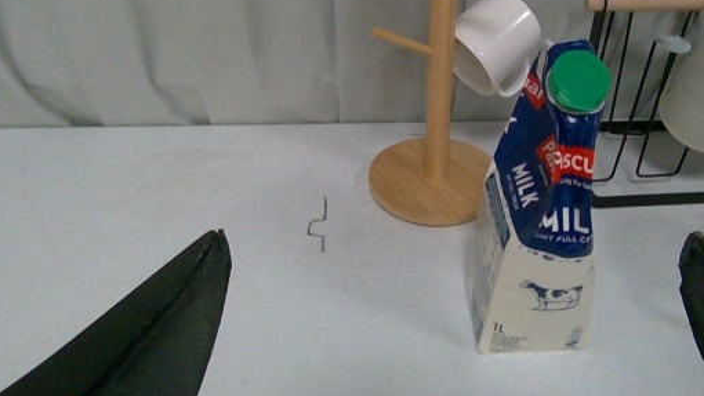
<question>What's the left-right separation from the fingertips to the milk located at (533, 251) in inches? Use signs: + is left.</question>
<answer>-2.6</answer>
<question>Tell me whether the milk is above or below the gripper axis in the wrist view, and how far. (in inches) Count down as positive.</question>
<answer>+5.6</answer>
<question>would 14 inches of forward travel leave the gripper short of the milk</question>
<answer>No</answer>
